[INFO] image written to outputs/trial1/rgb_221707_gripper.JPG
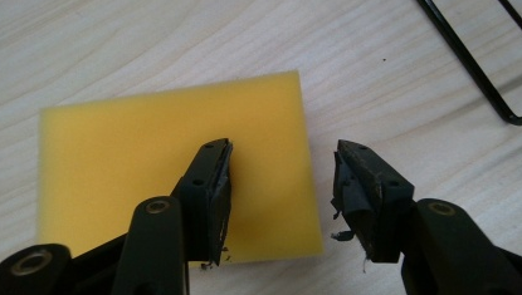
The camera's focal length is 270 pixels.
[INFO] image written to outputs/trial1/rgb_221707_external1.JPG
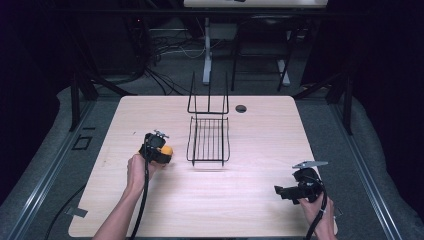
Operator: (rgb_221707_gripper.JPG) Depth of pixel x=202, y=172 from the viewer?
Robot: 73mm.
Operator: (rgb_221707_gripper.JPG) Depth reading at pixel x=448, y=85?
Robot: It's about 131mm away.
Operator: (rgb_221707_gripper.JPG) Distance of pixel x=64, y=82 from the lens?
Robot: Maybe 149mm.
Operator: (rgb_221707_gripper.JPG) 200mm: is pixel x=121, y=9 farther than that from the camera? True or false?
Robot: False.
